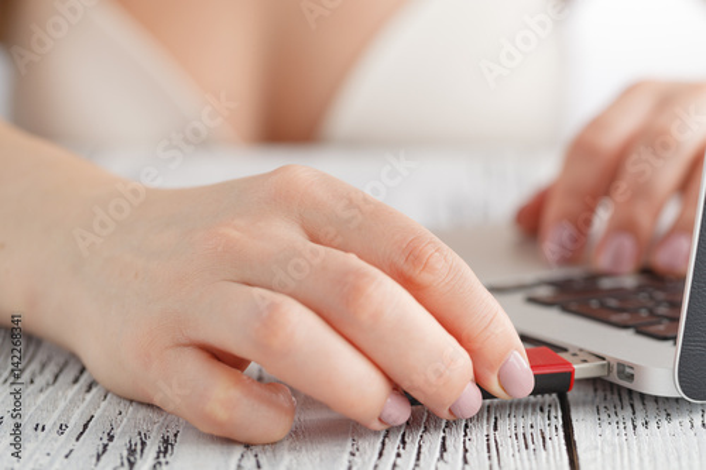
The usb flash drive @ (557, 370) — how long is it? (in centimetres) 5.2
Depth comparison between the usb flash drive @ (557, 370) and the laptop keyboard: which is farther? laptop keyboard
